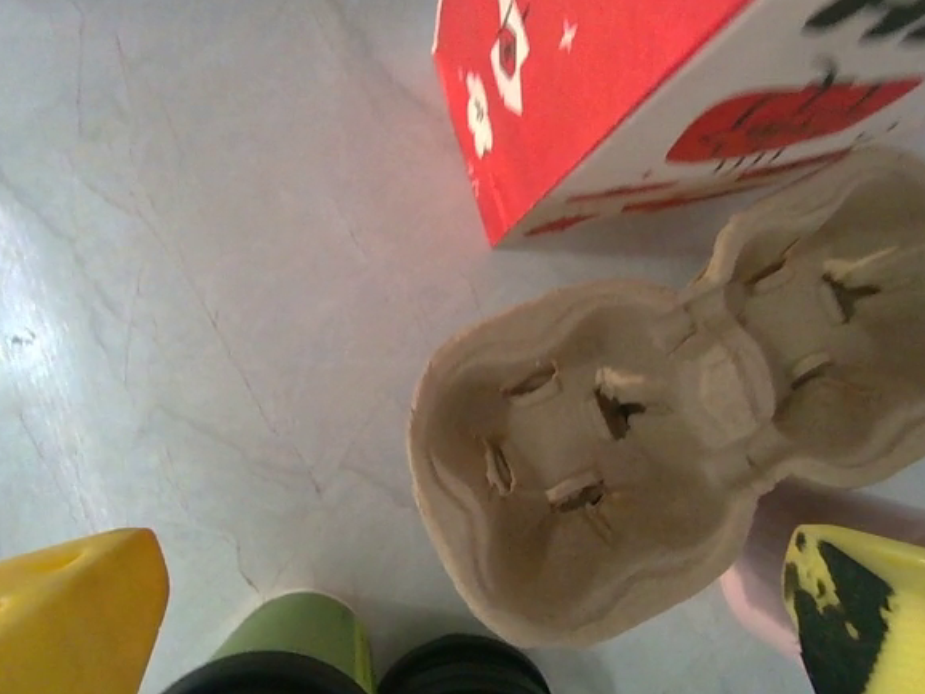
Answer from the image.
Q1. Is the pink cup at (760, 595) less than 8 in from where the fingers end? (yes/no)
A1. no

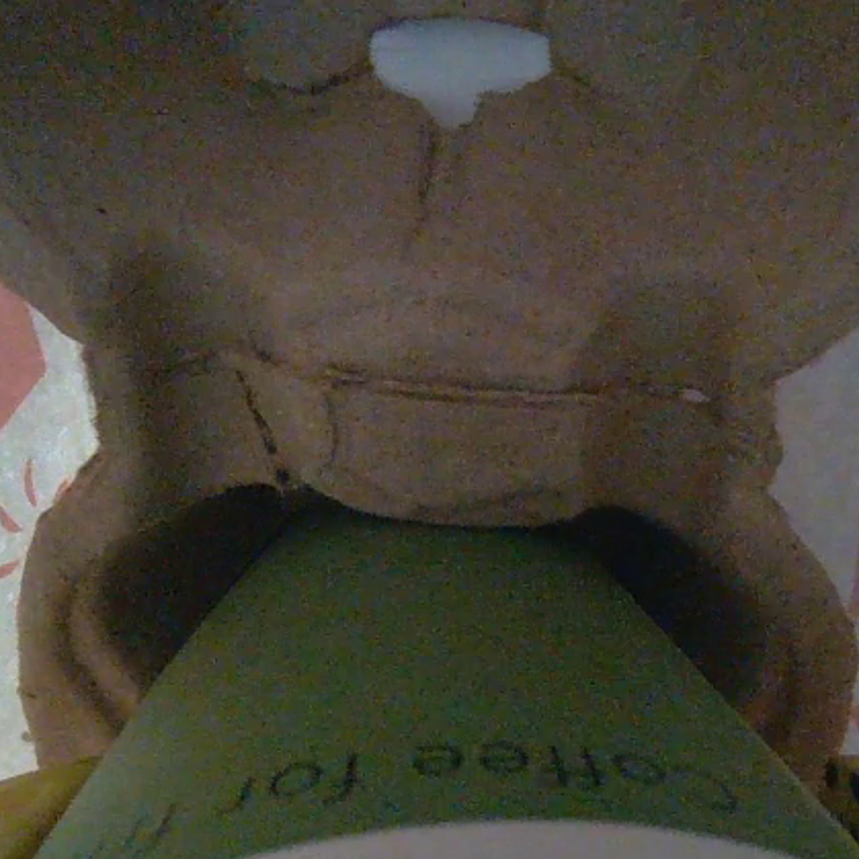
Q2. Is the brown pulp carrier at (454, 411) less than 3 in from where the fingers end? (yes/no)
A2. yes

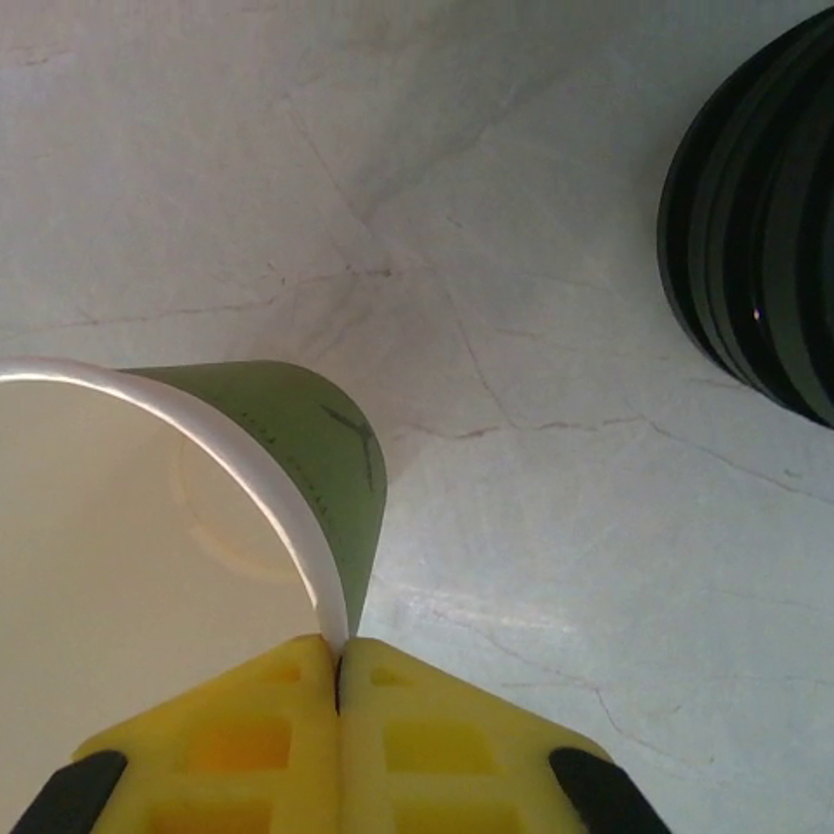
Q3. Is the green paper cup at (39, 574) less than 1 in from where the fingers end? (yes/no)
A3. no

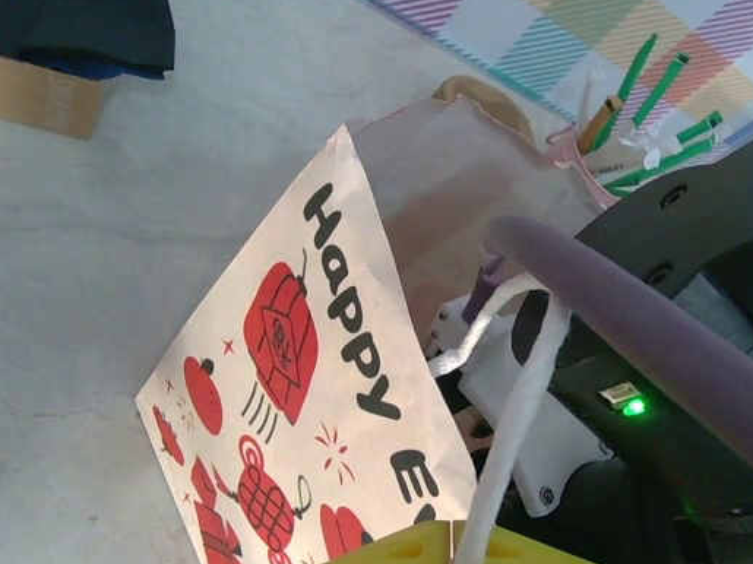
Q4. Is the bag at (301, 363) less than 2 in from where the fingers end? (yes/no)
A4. no

